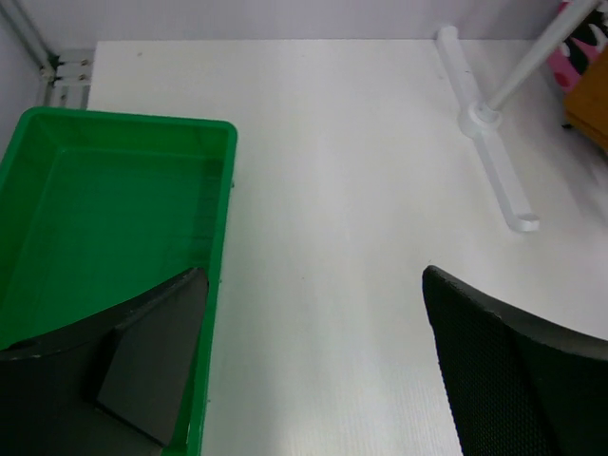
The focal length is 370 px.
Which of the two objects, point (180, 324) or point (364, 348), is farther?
point (364, 348)

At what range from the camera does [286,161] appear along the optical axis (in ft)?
1.640

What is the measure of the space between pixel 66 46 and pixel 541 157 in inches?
28.81

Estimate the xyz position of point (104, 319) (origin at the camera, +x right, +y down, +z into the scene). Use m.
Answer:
(-0.052, 0.023, 0.093)

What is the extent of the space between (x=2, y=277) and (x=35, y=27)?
0.368m

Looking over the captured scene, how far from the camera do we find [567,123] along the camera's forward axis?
1.914ft

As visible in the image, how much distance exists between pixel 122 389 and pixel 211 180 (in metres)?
0.409

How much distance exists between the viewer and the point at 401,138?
537 millimetres

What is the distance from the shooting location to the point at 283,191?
0.482m

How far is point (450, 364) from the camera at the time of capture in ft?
0.388

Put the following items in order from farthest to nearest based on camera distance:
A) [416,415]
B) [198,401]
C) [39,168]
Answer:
[39,168], [416,415], [198,401]

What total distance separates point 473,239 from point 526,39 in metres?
0.432

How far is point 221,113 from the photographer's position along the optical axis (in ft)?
1.713

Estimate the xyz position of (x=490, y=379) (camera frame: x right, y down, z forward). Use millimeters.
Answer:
(45, 38, 91)

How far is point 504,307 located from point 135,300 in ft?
0.341

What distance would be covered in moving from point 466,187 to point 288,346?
32.4 centimetres

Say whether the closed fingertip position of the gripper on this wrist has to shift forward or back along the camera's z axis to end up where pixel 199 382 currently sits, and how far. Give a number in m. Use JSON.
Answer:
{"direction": "forward", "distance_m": 0.182}

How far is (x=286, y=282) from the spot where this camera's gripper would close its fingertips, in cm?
28.8

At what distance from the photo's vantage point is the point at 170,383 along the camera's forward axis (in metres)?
0.113

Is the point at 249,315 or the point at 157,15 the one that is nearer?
the point at 249,315

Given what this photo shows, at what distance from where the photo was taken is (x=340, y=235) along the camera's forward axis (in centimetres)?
46.5

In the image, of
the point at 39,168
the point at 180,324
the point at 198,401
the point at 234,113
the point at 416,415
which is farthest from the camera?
the point at 234,113

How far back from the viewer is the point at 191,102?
0.525m

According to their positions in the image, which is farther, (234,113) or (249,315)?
(234,113)

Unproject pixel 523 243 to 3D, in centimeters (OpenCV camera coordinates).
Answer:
(28.4, 2.0, 48.6)

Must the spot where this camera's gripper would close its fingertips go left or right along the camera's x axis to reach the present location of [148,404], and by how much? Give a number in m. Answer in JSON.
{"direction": "left", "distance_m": 0.044}

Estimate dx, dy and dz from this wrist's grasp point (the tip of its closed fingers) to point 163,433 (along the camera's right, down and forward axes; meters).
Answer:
(-0.044, 0.042, -0.040)
